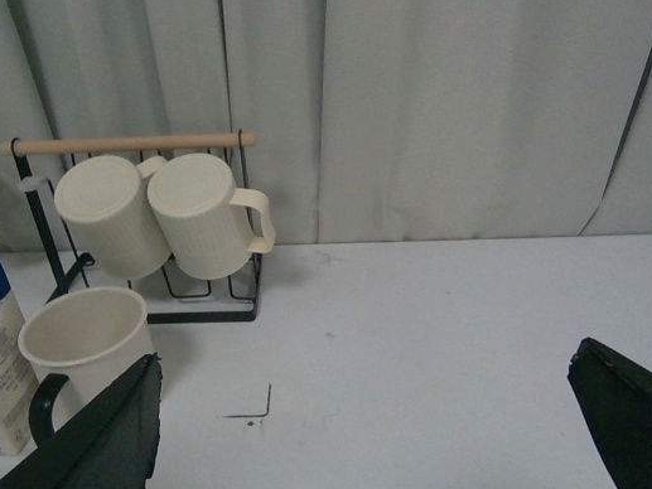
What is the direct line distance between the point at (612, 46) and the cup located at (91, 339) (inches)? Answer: 22.4 inches
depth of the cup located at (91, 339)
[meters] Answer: 0.432 meters
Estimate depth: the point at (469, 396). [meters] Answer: 0.438 meters
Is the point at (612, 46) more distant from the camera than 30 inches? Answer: no
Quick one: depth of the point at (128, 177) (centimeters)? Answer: 43.0 centimeters
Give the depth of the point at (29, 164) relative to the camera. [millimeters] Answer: 512 millimeters
